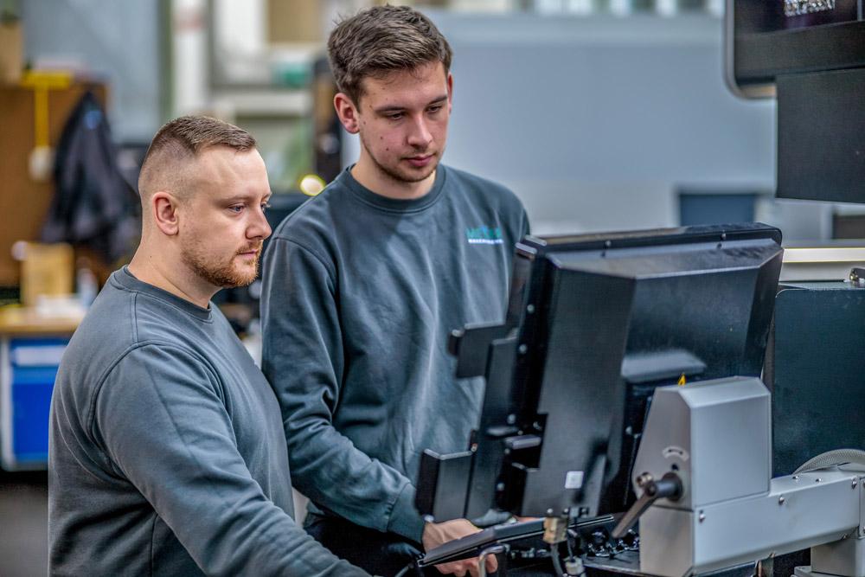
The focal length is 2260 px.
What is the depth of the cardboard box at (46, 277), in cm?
790.0
